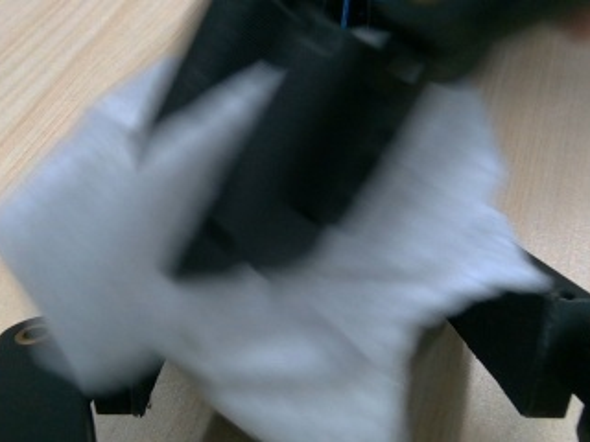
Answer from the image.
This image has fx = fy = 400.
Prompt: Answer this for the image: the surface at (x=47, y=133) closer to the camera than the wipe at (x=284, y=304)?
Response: Nope

